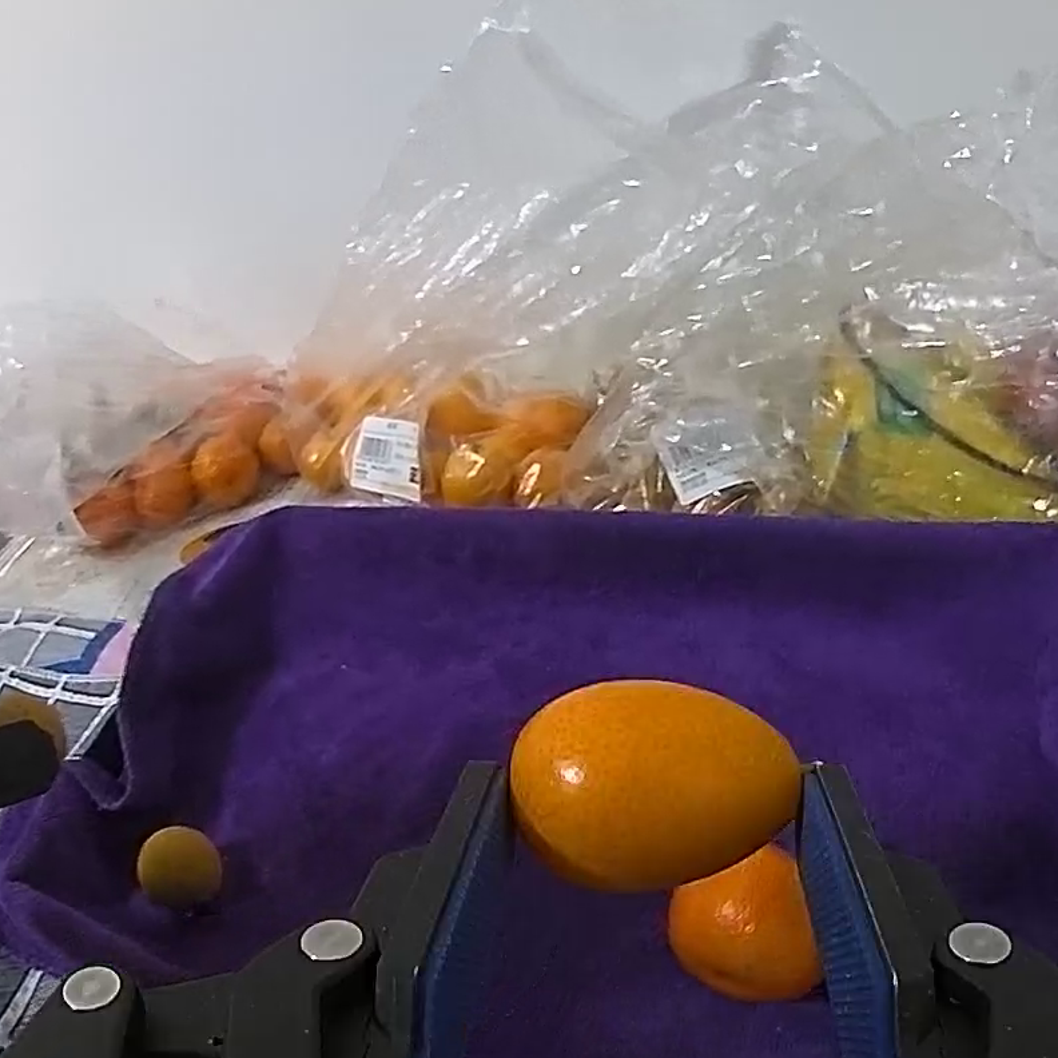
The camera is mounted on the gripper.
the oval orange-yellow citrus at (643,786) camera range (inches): 4.2
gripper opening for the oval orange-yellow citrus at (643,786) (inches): 1.6
